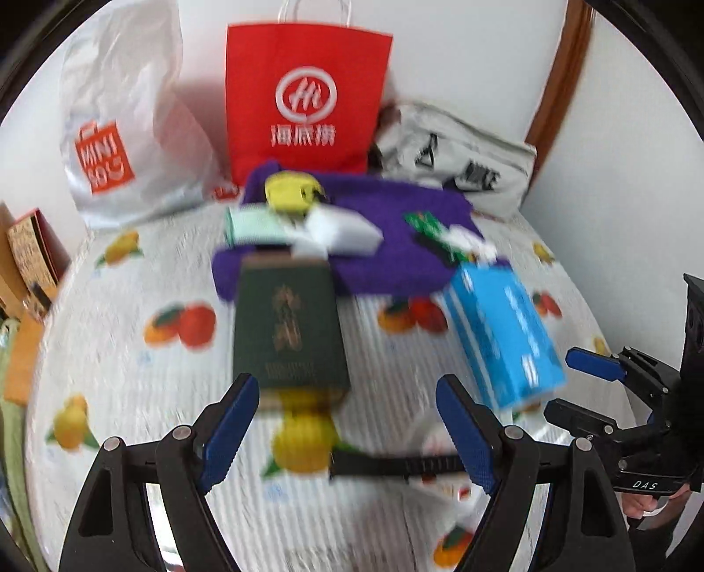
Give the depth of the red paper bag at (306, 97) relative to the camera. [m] 0.290
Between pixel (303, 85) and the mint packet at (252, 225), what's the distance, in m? 0.222
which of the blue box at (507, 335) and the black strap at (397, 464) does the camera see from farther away blue box
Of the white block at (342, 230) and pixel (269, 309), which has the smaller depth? pixel (269, 309)
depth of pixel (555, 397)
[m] 0.251
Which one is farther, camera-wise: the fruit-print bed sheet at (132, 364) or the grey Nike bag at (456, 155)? grey Nike bag
